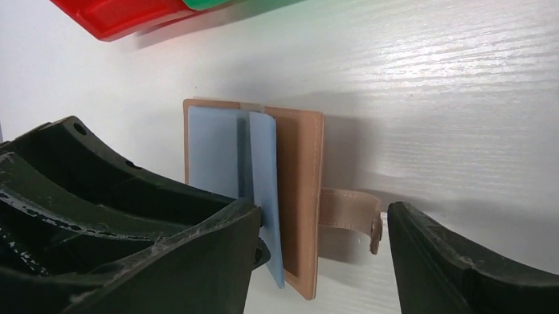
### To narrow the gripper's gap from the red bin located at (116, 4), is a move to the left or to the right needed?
Left.

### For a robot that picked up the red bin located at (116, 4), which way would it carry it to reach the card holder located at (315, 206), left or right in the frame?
Right.

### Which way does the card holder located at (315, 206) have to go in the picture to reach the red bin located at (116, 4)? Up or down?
Up.

